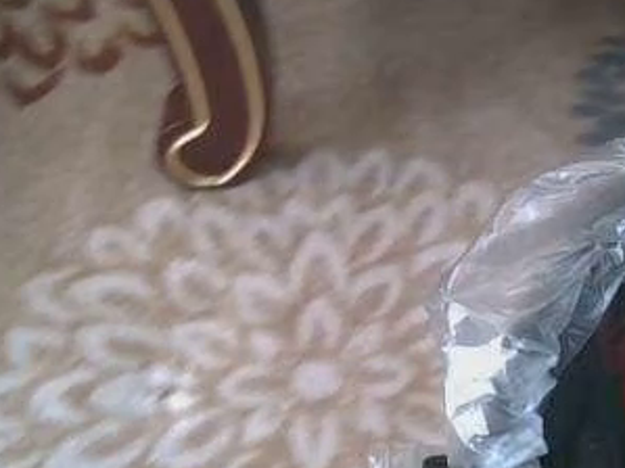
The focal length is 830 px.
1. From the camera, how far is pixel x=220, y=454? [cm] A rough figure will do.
~52 cm
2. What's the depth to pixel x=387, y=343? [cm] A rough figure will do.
~56 cm
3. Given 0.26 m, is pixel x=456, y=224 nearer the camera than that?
no
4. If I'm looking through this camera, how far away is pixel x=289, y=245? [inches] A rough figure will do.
~25 in
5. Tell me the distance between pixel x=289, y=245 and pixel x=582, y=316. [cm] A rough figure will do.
~48 cm
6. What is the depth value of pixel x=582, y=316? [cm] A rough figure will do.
~16 cm
